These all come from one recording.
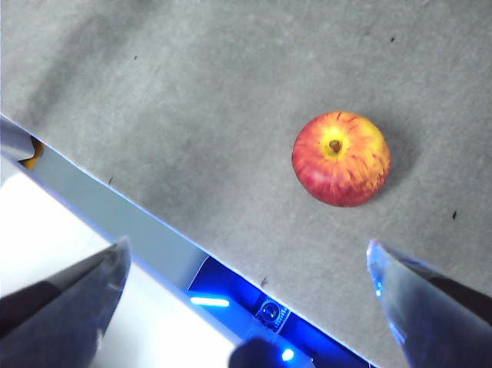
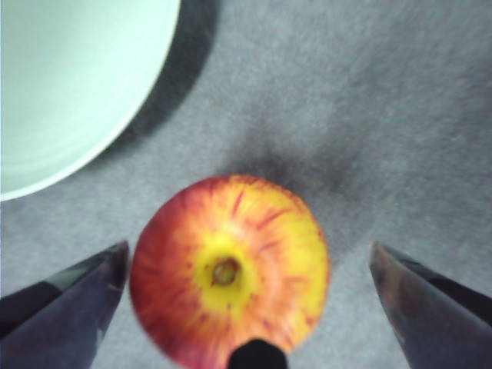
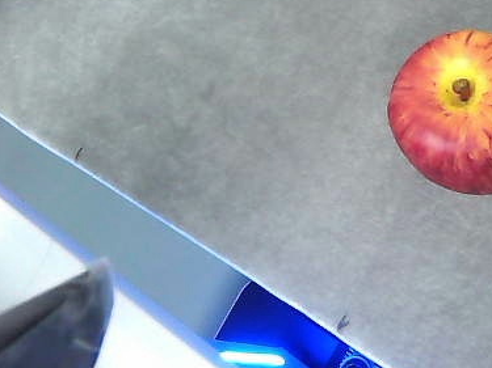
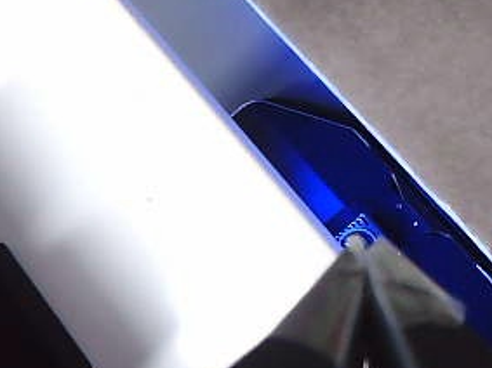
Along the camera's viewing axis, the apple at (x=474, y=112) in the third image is 23.4 cm out.
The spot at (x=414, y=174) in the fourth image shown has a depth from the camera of 36.2 cm.
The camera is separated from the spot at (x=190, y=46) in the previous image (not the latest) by 39.7 cm.
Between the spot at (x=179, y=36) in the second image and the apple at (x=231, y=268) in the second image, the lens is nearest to the apple at (x=231, y=268) in the second image.
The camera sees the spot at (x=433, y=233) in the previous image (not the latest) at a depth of 29.4 cm.
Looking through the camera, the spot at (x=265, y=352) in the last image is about 9.5 cm away.
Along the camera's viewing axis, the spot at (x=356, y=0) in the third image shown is 34.4 cm out.
